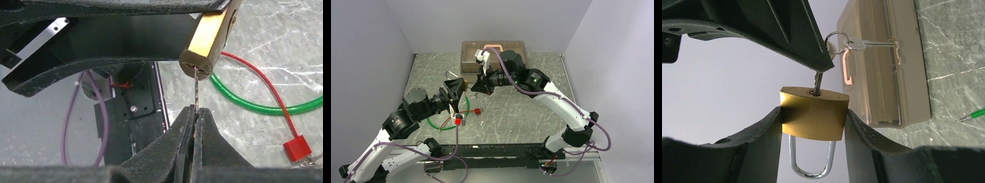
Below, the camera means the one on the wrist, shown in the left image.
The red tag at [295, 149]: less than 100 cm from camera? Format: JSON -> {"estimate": true}
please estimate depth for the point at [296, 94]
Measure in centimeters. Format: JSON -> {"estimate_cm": 49.5}
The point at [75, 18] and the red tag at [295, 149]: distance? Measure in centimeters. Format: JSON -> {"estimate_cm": 38.5}
